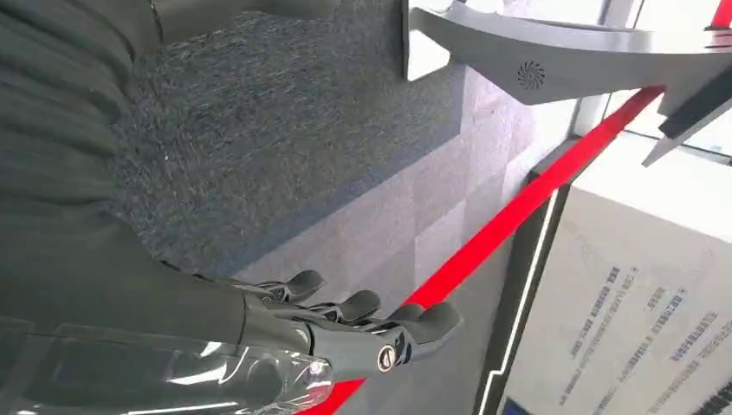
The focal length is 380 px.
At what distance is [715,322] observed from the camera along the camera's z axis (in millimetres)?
2596

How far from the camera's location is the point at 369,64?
140.1 centimetres

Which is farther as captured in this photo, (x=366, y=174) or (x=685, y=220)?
(x=685, y=220)

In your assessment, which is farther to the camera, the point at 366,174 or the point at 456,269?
the point at 366,174

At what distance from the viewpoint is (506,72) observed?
124.8 cm

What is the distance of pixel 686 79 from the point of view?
915 mm

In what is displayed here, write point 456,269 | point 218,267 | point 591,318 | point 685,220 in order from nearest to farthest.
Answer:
point 456,269
point 218,267
point 685,220
point 591,318

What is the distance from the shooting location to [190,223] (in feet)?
3.74

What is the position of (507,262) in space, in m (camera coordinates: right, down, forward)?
(1.435, 0.557, 3.796)

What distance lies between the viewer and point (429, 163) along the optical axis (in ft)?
6.54

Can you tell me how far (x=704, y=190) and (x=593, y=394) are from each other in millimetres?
2335

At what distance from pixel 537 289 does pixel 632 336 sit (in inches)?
33.67

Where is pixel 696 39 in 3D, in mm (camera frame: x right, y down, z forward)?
(845, -431, 954)

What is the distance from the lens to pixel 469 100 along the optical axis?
2.03 m

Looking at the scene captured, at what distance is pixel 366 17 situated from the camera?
4.267 feet

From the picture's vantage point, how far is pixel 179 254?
115.4 cm

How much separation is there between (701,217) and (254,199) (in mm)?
2897

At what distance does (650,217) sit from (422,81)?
206.5cm

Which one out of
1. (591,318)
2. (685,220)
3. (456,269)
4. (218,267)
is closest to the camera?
(456,269)

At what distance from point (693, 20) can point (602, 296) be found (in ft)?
7.73

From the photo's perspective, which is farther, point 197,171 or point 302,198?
point 302,198

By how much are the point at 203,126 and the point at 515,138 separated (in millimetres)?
2264

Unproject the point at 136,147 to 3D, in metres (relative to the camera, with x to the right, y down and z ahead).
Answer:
(-0.580, -0.151, 0.941)
